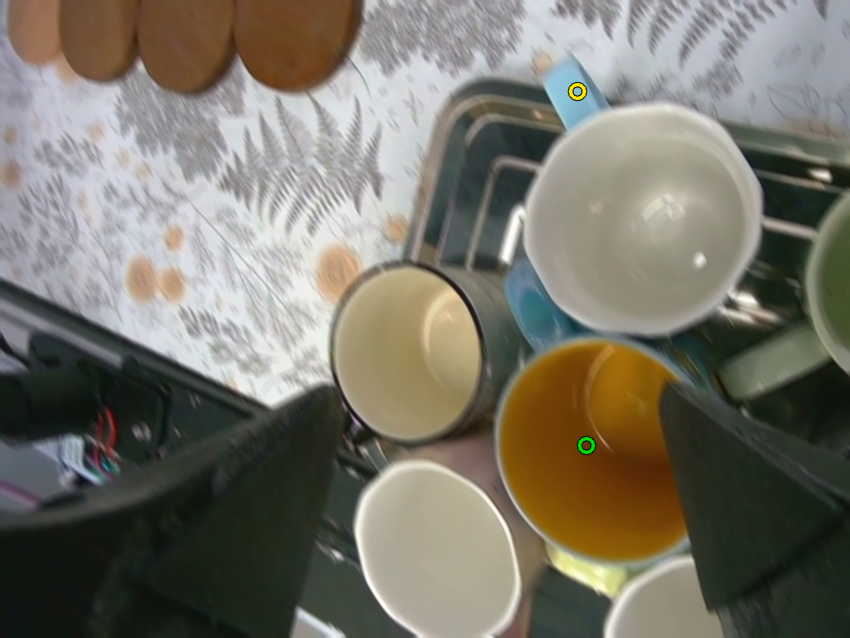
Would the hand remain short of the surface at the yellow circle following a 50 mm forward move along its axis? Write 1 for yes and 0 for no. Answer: 1
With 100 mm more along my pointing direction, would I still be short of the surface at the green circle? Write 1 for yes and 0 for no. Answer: 0
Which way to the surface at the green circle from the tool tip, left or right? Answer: Looks like right.
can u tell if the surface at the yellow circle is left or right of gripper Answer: Right, that's it.
